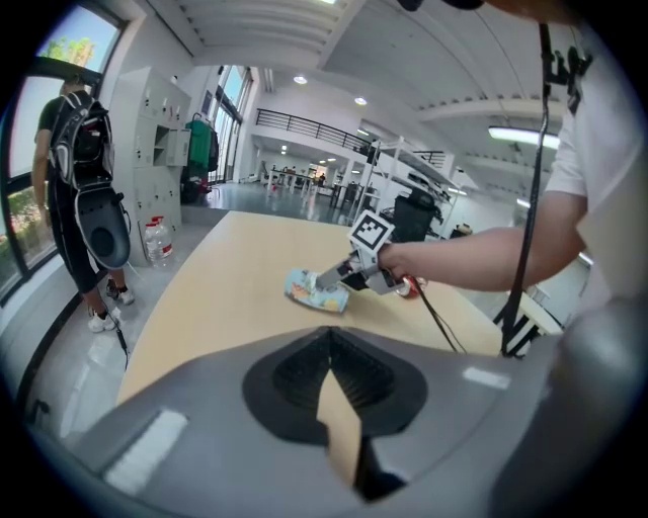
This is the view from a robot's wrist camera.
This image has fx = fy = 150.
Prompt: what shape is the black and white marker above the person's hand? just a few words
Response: square

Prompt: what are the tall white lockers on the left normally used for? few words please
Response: storing belongings

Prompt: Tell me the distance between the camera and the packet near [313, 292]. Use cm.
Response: 34.4

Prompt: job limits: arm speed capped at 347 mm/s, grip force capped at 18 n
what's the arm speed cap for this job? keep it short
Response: 347 mm/s

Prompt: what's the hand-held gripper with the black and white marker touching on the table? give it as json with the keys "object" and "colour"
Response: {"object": "packet", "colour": "light blue"}

